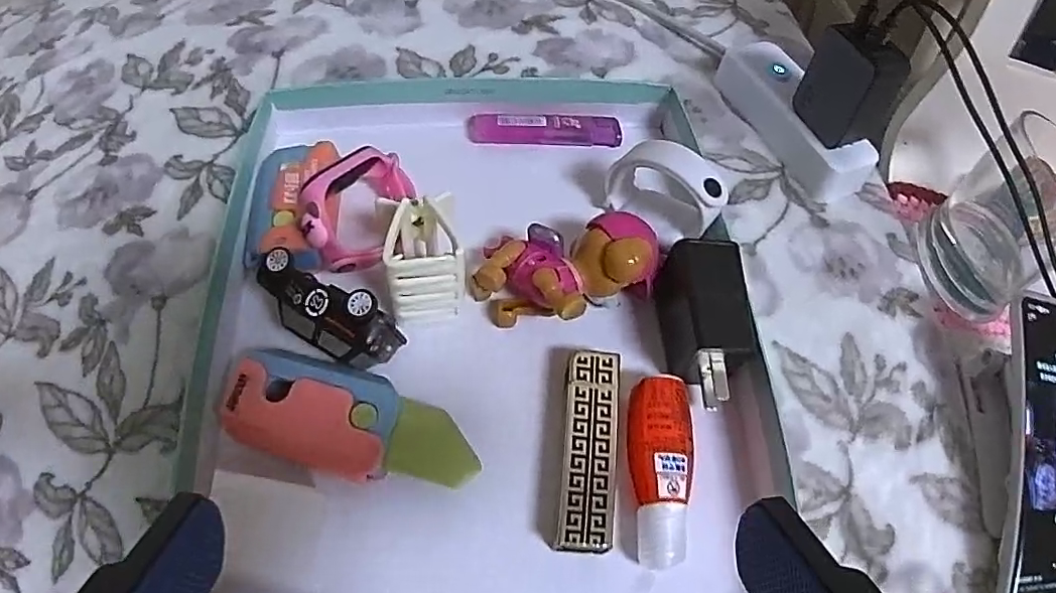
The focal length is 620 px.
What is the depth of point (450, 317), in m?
0.274
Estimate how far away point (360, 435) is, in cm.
22.5
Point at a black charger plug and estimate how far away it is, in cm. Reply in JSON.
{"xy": [706, 308], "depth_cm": 23.4}
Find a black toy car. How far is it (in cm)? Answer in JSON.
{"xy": [331, 313], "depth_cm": 24.1}
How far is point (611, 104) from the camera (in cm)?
33.2
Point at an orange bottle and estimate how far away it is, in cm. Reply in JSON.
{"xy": [661, 464], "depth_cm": 21.9}
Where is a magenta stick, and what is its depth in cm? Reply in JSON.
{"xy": [545, 129], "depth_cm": 32.5}
